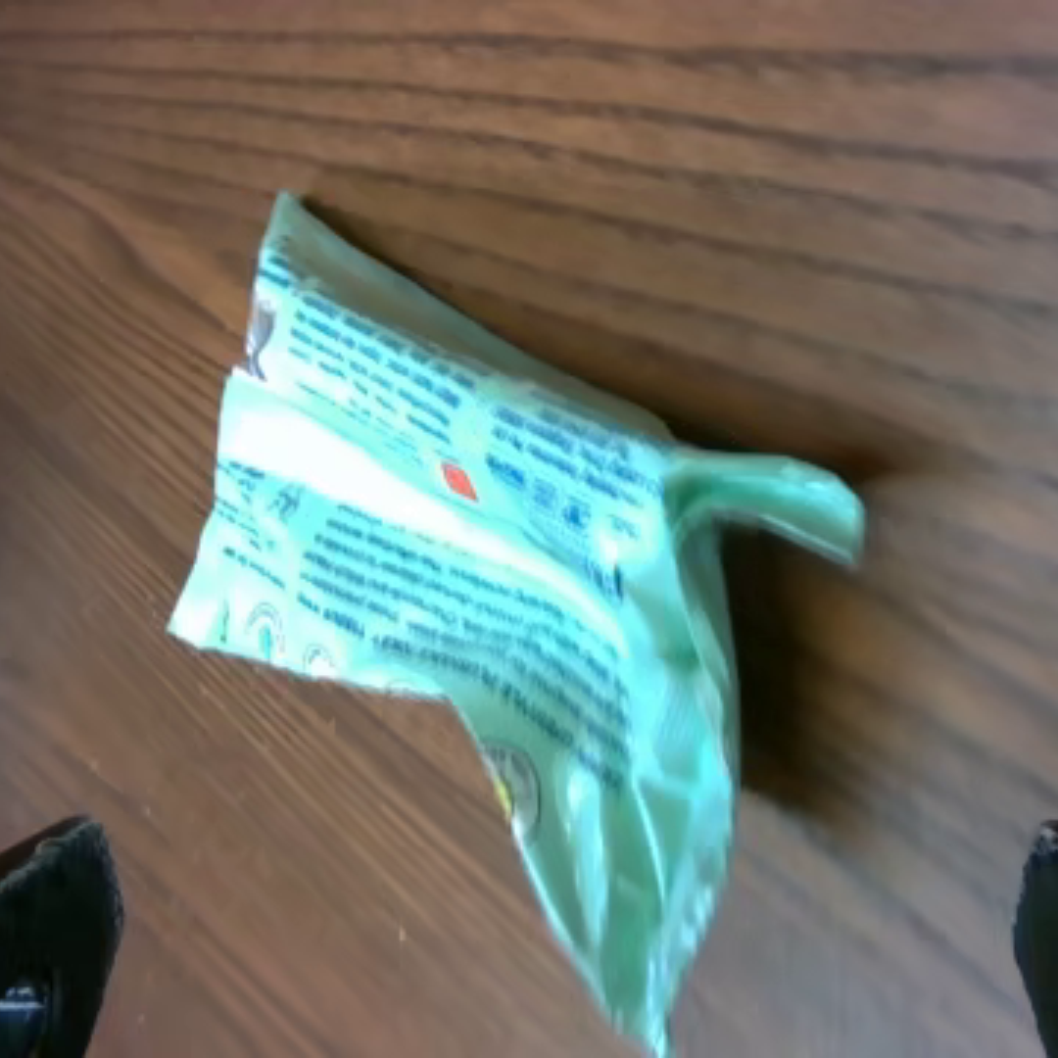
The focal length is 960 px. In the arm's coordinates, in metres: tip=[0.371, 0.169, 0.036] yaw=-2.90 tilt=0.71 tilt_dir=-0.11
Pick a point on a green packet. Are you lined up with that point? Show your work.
Green packet: pixel (462, 542)
Spot straight below the gripper: (701, 777)
Error right in the picture ≈ -0.041 m
Error up in the picture ≈ 0.022 m
Picture right, in the arm's axes = (cos(yaw), sin(yaw)) = (cos(-2.90), sin(-2.90)) = (-0.971, -0.239)
Picture up, in the arm's axes = (-sin(yaw), cos(yaw)) = (0.239, -0.971)
Move = error right * picture right + error up * picture up = -0.041 * (-0.971, -0.239) + 0.022 * (0.239, -0.971) = (0.045, -0.012) m
New position = tip + move = (0.371, 0.169) + (0.045, -0.012) = (0.416, 0.157) m
Distance to move = sqrt(0.045^2 + (-0.012)^2) = 0.047 m
Lined up (within 0.02 m)? 0.047 >= 0.02, so no
